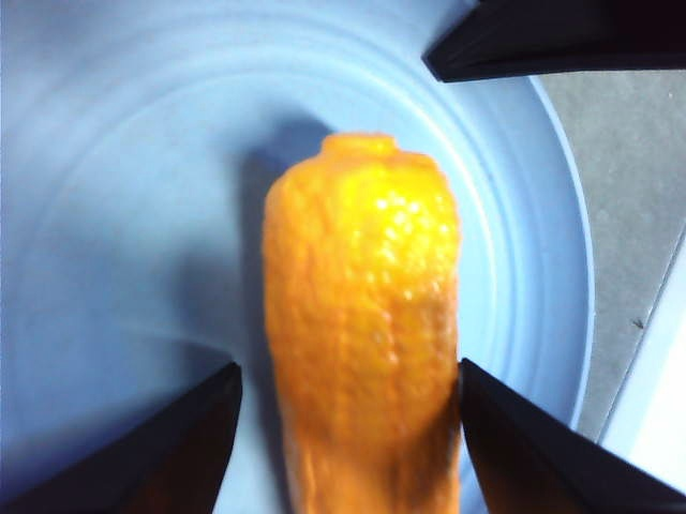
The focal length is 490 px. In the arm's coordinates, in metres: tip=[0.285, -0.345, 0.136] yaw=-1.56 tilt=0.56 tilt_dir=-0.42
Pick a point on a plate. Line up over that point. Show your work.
Plate: pixel (155, 115)
Spot straight below the gripper: (355, 374)
Gap right in the picture ≈ -0.049 m
Gap up in the picture ≈ 0.064 m
Picture right, in the arm's axes = (cos(yaw), sin(yaw)) = (cos(-1.56), sin(-1.56)) = (0.011, -1.000)
Picture up, in the arm's axes = (-sin(yaw), cos(yaw)) = (1.000, 0.011)
Move = gap right * picture right + gap up * picture up = -0.049 * (0.011, -1.000) + 0.064 * (1.000, 0.011) = (0.063, 0.050) m
Target = tip + move = (0.285, -0.345) + (0.063, 0.050) = (0.348, -0.295) m
Length of the move = sqrt(0.063^2 + 0.050^2) = 0.080 m
Lined up before moving (within 0.02 m)? 0.080 >= 0.02, so no
